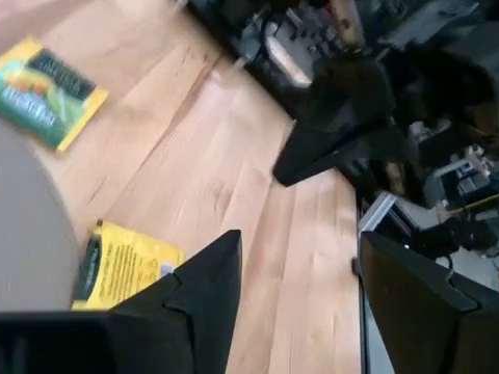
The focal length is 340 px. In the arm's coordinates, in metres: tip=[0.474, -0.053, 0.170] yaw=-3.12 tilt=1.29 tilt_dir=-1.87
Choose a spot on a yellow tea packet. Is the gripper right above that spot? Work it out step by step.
Yellow tea packet: at (27, 84)
Where the gripper would land: (73, 365)
Error right in the image ≈ -0.109 m
Error up in the image ≈ 0.155 m
Image right, in the arm's axes = (cos(yaw), sin(yaw)) = (cos(-3.12), sin(-3.12)) = (-1.000, -0.022)
Image up, in the arm's axes = (-sin(yaw), cos(yaw)) = (0.022, -1.000)
Move = error right · image right + error up · image up = -0.109 · (-1.000, -0.022) + 0.155 · (0.022, -1.000) = (0.112, -0.153) m
Goal = tip + move = (0.474, -0.053) + (0.112, -0.153) = (0.586, -0.206) m
Length of the move = √(0.112² + (-0.153)²) = 0.190 m
Lined up (within 0.02 m)? 0.190 ≥ 0.02, so no
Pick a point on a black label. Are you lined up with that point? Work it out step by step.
Black label: at (76, 84)
Where the gripper would land: (73, 365)
Error right in the image ≈ -0.086 m
Error up in the image ≈ 0.184 m
Image right, in the arm's axes = (cos(yaw), sin(yaw)) = (cos(-3.12), sin(-3.12)) = (-1.000, -0.022)
Image up, in the arm's axes = (-sin(yaw), cos(yaw)) = (0.022, -1.000)
Move = error right · image right + error up · image up = -0.086 · (-1.000, -0.022) + 0.184 · (0.022, -1.000) = (0.090, -0.182) m
Goal = tip + move = (0.474, -0.053) + (0.090, -0.182) = (0.564, -0.235) m
Length of the move = √(0.090² + (-0.182)²) = 0.203 m
Lined up (within 0.02 m)? 0.203 ≥ 0.02, so no
